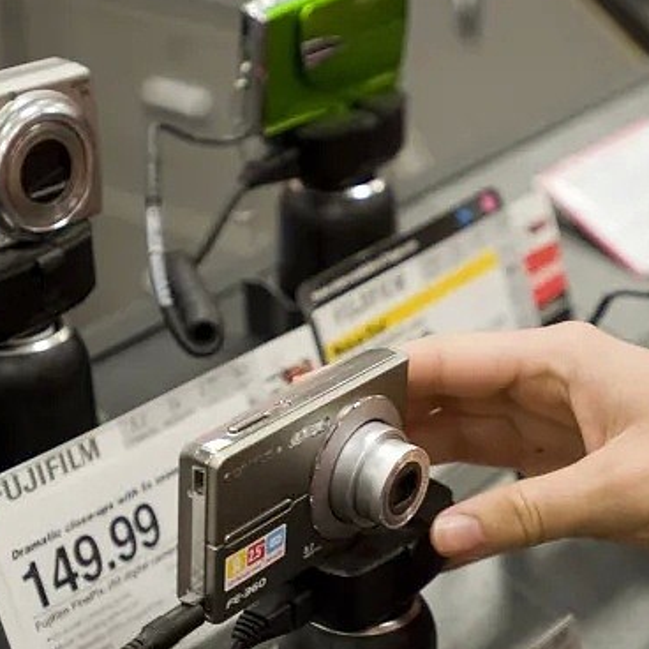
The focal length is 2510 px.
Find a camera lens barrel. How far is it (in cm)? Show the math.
Location: (37, 164)
Edges: (29, 233), (48, 90)
Size in the image = sqrt((48 - 29)^2 + (233 - 90)^2) = 144 px
Real size: about 4.8 cm
Depth = focal length * real size / size in the image = 2510 * 4.8 / 144 = 83.7 cm
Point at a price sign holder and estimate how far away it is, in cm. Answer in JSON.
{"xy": [90, 540], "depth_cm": 84.0}
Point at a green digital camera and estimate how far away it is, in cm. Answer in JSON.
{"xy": [323, 43], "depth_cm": 97.6}
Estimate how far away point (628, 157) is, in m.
1.265
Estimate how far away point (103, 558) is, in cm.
84.6
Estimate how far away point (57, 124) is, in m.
0.831
